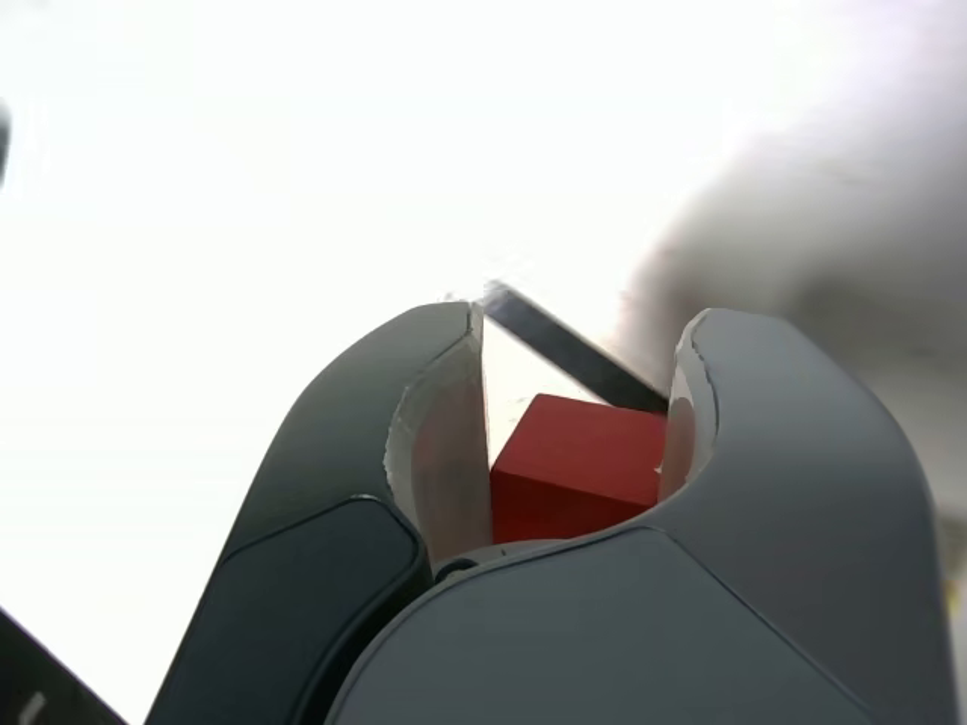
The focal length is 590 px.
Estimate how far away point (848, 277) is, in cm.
19.8
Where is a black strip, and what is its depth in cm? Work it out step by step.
Location: (505, 305)
Edges: (562, 371), (584, 340)
Apparent size = √((584 − 562)² + (371 − 340)²) = 38 px
Physical size ≈ 1.6 cm
Depth = focal length × physical size / apparent size = 590 × 1.6 / 38 = 24.8 cm
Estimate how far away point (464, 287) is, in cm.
25.5
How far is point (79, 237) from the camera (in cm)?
33.7
